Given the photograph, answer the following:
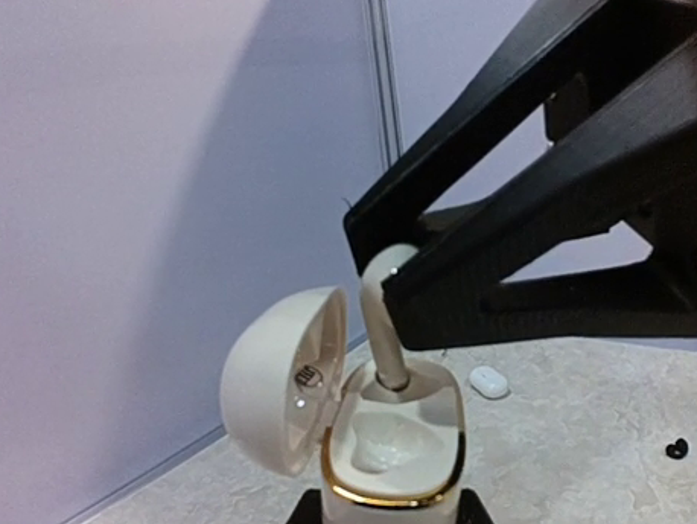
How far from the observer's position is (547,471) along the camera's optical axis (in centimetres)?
50.6

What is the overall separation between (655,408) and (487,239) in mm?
628

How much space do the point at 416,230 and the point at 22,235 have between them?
0.53 m

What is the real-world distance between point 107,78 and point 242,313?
370 millimetres

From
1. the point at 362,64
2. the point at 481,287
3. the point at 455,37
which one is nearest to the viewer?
the point at 481,287

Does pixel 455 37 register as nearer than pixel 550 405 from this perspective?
No

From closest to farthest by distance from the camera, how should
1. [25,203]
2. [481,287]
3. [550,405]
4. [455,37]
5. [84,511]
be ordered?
1. [481,287]
2. [25,203]
3. [84,511]
4. [550,405]
5. [455,37]

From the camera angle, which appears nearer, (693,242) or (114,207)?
(693,242)

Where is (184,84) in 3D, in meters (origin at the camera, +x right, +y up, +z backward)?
(-0.215, 0.227, -0.624)

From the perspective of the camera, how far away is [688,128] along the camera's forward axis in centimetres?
6.4

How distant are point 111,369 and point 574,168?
61.5cm

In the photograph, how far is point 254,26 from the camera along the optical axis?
2.284 feet

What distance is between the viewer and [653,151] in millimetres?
67

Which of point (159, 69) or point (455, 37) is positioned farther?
point (455, 37)

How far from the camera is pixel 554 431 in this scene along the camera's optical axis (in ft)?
1.86

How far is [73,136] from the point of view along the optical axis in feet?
1.70

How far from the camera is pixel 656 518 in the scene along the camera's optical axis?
398 mm

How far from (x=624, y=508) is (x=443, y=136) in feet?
1.63

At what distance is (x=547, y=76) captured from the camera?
93mm

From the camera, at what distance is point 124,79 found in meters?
0.56

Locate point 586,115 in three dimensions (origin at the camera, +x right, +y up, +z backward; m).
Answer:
(0.053, 0.033, -0.105)

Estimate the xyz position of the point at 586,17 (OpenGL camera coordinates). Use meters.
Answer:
(0.048, 0.050, -0.090)

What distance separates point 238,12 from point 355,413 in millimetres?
716
